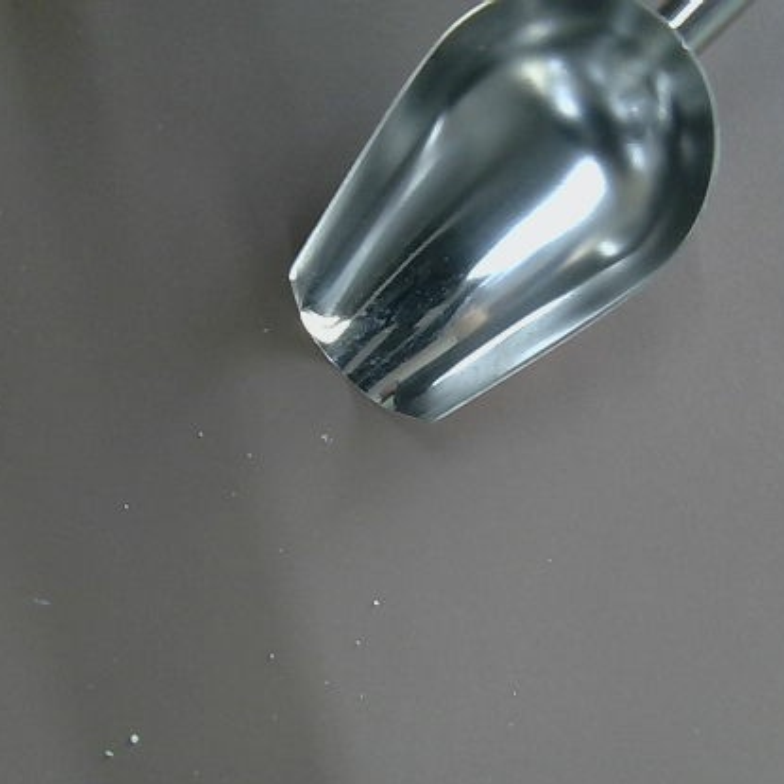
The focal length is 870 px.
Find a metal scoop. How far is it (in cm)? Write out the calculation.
Position in the image: (512, 199)
Opposite edges: (398, 96), (660, 265)
Size in pixels = √((660 − 398)² + (265 − 96)²) = 312 px
Real size ≈ 9.6 cm
Depth = focal length × real size ÷ size in pixels = 870 × 9.6 ÷ 312 = 26.8 cm
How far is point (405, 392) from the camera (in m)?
0.298
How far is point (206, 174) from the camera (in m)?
0.300
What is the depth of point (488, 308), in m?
0.287
